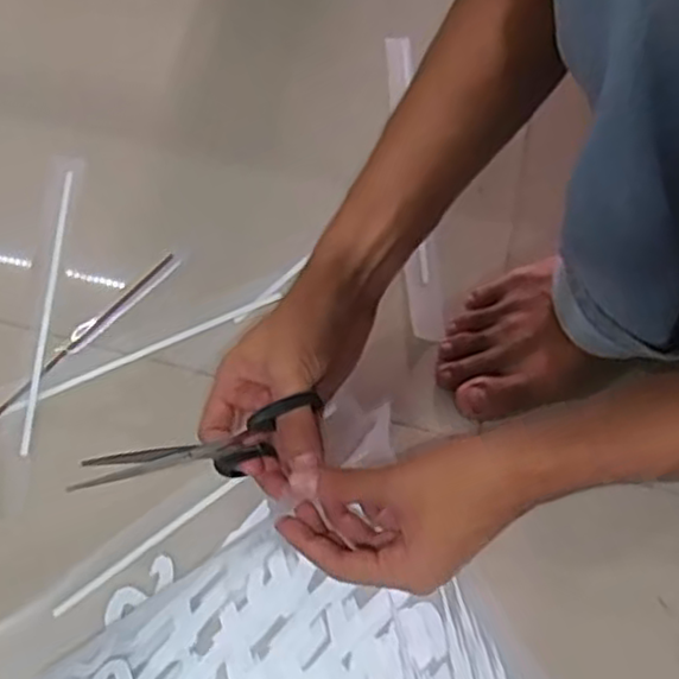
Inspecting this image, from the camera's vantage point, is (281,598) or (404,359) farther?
(404,359)

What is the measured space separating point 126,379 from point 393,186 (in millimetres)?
230

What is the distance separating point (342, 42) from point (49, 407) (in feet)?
1.308

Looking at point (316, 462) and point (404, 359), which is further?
point (404, 359)

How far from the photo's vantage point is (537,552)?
55.9cm

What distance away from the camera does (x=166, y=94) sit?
67.4cm

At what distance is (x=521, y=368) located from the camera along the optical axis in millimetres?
567

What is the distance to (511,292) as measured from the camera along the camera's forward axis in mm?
596

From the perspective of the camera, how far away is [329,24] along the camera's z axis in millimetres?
712

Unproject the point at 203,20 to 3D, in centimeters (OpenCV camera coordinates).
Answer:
(-12.1, -27.9, 70.4)

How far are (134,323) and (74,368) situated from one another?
0.054 m

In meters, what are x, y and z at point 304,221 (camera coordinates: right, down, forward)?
(-0.030, -0.093, 0.641)

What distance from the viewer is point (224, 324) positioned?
0.581m

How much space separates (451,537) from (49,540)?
0.267 metres

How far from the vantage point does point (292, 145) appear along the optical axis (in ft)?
2.173

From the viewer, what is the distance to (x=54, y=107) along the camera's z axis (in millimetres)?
640

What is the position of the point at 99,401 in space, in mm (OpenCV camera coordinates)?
(-170, 44, 552)

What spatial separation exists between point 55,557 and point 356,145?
1.260ft

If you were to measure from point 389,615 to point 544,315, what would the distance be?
9.02 inches

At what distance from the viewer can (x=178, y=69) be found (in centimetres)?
68.5
